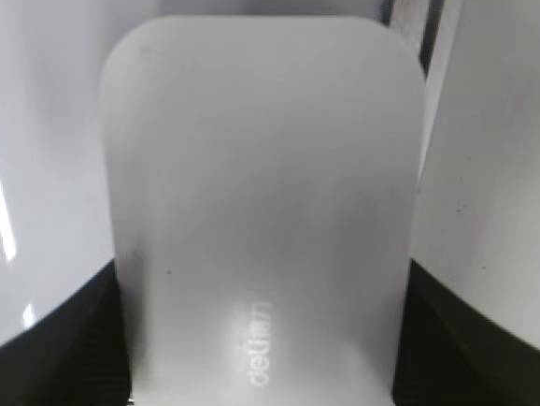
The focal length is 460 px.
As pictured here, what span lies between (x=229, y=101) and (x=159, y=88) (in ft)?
0.04

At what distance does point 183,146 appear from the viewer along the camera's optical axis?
0.08 m

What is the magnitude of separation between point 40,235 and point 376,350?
0.12 metres

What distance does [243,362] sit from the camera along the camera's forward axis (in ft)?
0.33

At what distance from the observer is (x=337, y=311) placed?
9.5cm

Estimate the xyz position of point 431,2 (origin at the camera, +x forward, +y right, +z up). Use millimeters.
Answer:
(111, 39, 49)

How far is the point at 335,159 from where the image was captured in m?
0.08

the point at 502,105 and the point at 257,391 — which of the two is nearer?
the point at 257,391

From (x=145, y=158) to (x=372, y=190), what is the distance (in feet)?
0.14

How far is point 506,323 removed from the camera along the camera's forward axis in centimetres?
17.6

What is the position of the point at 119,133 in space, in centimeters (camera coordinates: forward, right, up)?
(8.3, -2.8, 1.3)

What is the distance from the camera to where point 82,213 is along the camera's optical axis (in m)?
0.15

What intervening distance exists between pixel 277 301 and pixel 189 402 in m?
0.03

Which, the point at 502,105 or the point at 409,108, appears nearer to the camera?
the point at 409,108

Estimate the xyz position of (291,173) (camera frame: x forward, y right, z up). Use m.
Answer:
(0.084, 0.004, 0.005)

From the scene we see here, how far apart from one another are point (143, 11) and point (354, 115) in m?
0.07

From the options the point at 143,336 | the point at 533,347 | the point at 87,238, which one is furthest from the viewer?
the point at 87,238

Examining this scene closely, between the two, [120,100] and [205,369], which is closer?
[120,100]

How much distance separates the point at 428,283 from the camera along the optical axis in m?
0.10

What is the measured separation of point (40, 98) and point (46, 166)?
22 millimetres

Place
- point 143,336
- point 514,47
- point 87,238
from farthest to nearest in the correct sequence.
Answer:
1. point 87,238
2. point 514,47
3. point 143,336

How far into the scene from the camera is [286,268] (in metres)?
0.09

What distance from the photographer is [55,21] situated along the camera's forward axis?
11.9 cm
